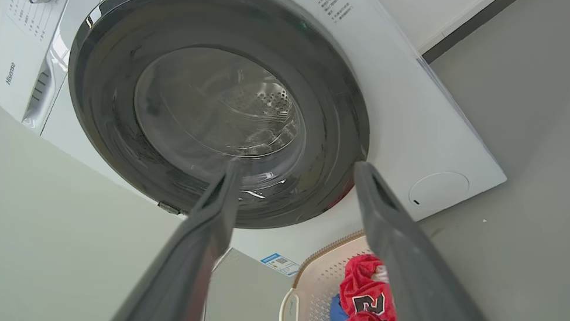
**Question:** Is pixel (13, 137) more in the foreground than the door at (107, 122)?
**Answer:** no

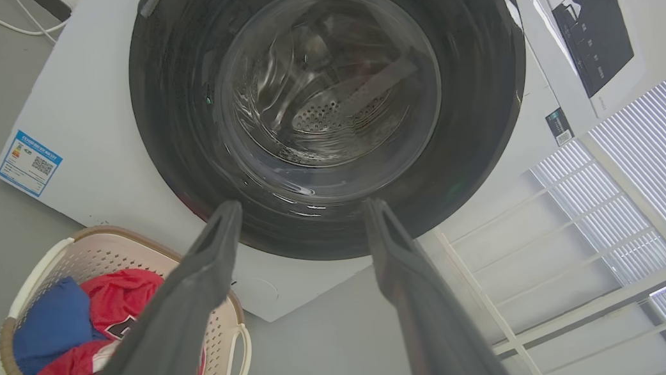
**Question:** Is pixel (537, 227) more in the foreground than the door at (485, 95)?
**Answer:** no

